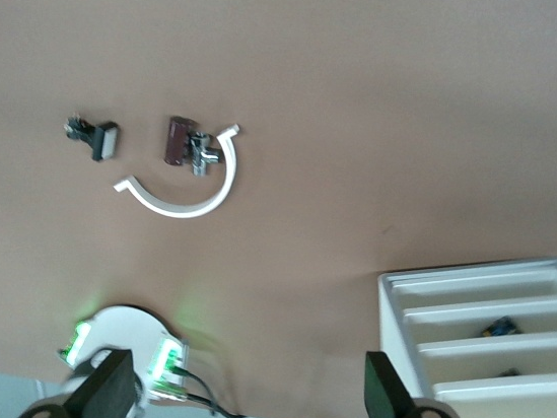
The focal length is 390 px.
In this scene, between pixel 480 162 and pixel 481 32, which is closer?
pixel 481 32

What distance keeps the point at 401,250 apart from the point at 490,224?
134mm

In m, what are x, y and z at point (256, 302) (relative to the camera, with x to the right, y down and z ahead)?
(-0.039, 0.163, 0.674)

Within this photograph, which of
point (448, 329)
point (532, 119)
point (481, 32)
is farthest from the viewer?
point (448, 329)

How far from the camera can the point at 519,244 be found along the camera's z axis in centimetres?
59.8

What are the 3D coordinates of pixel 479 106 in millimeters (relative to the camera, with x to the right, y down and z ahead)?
(257, -132, 509)

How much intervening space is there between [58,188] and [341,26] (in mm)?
462

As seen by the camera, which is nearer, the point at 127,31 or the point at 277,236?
the point at 127,31

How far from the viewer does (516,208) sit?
57.2 cm

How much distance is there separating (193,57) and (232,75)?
0.175 feet

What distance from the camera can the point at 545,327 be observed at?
0.559m

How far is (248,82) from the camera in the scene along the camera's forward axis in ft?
1.665

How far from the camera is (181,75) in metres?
0.507

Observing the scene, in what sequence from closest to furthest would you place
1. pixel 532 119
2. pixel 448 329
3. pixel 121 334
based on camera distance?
pixel 532 119 → pixel 448 329 → pixel 121 334

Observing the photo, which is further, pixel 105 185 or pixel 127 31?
pixel 105 185

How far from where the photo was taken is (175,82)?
20.13 inches

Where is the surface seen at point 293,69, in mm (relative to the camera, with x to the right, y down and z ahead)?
(19, -174, 498)

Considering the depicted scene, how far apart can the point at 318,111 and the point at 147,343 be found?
474 millimetres

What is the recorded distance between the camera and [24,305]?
2.295 ft

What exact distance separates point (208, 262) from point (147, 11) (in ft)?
1.198

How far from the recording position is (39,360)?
0.766 meters

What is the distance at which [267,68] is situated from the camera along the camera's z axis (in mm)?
499

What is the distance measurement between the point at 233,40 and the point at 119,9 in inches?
5.55
